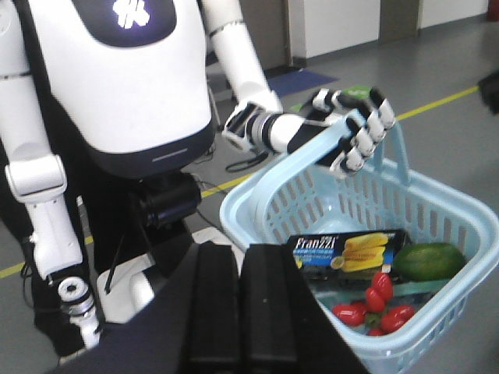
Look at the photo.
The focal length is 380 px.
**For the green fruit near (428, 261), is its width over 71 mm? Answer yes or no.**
No.

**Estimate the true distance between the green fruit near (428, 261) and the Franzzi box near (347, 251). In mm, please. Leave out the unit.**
107

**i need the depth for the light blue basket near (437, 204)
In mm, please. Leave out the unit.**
466

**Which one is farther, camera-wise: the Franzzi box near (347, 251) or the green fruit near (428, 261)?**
Franzzi box

